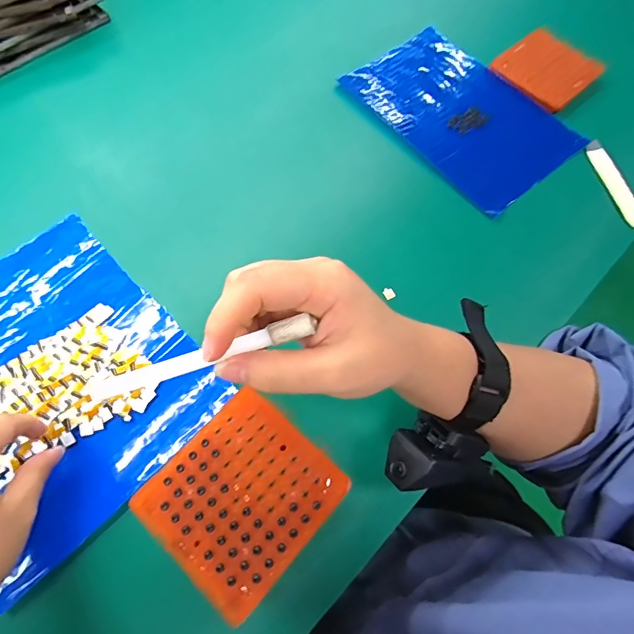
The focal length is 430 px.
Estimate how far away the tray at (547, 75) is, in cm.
45.2
